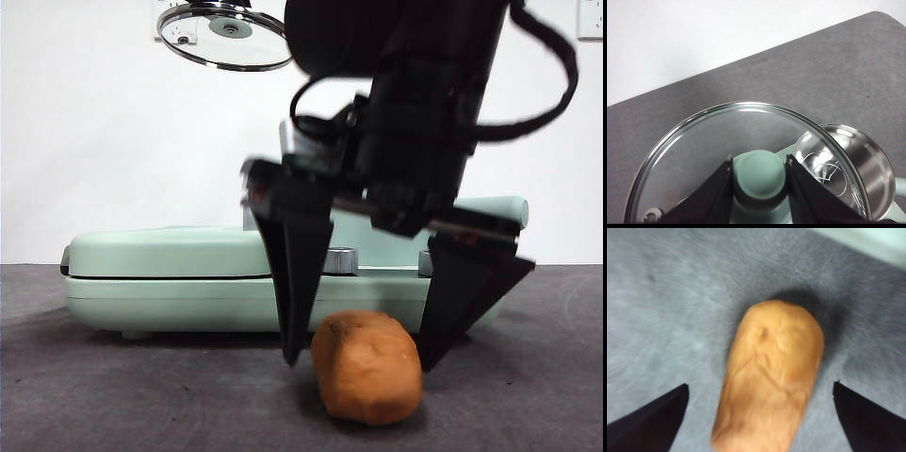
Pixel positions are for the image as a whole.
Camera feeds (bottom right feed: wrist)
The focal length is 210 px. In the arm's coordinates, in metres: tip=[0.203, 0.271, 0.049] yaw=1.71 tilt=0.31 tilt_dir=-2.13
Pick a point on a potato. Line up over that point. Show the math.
Potato: pixel (770, 382)
Going straight down, the gripper lands at: (761, 389)
Offset right in the image: about 0.009 m
Offset up in the image: about 0.015 m
Image right, in the arm's axes = (cos(yaw), sin(yaw)) = (cos(1.71), sin(1.71)) = (-0.139, 0.990)
Image up, in the arm's axes = (-sin(yaw), cos(yaw)) = (-0.990, -0.139)
Move = offset right * image right + offset up * image up = 0.009 * (-0.139, 0.990) + 0.015 * (-0.990, -0.139) = (-0.016, 0.007) m
Target = tip + move = (0.203, 0.271) + (-0.016, 0.007) = (0.187, 0.278) m
Distance to move = sqrt((-0.016)^2 + 0.007^2) = 0.017 m
Lined up before moving (within 0.02 m)? 0.017 < 0.02, so yes
